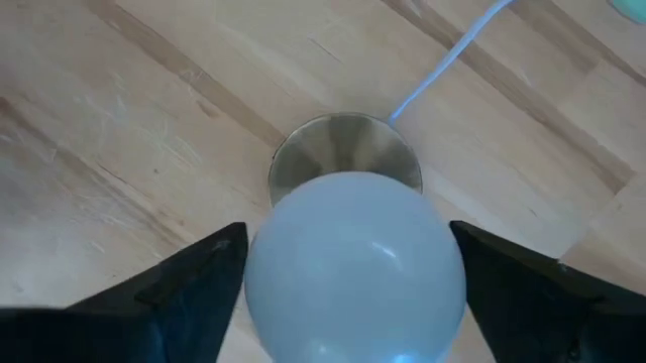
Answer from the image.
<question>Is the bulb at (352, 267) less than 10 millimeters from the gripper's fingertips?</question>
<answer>No</answer>
